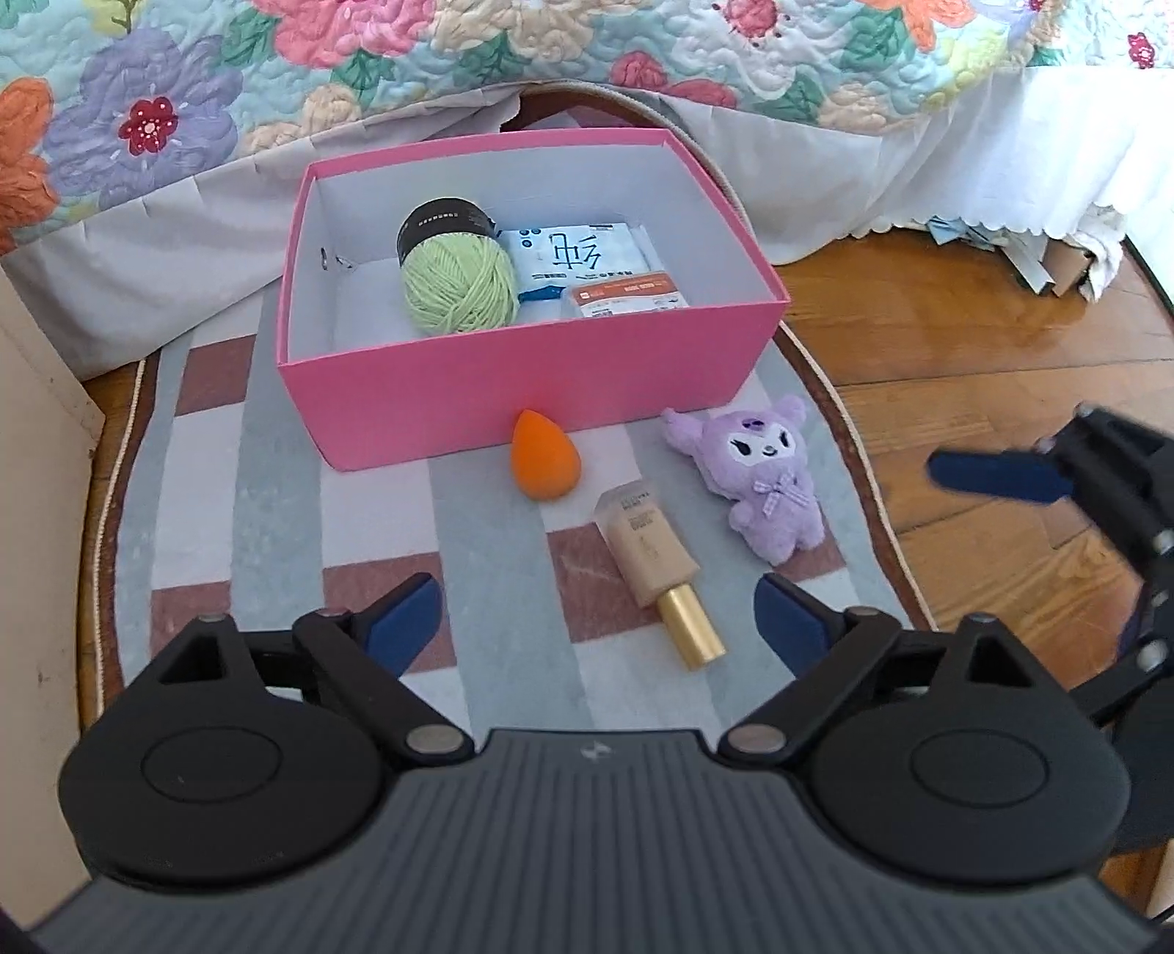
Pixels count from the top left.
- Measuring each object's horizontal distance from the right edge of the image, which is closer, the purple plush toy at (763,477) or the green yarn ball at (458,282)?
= the purple plush toy
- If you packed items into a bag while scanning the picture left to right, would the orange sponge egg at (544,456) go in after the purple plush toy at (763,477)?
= no
